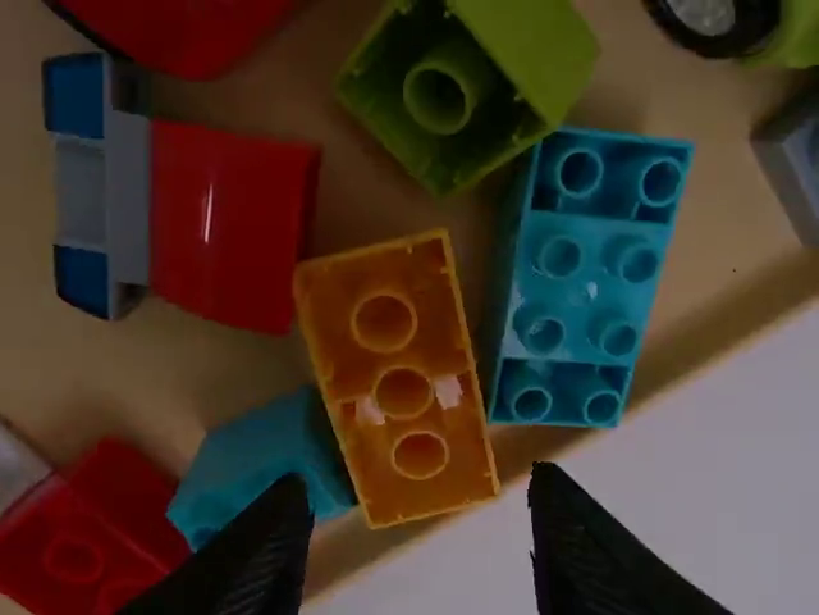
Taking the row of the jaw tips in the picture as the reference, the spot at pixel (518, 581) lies below it.
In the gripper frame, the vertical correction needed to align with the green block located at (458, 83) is 7 centimetres up.
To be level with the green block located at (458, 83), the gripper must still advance 2 centimetres.
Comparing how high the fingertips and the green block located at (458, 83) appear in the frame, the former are lower.
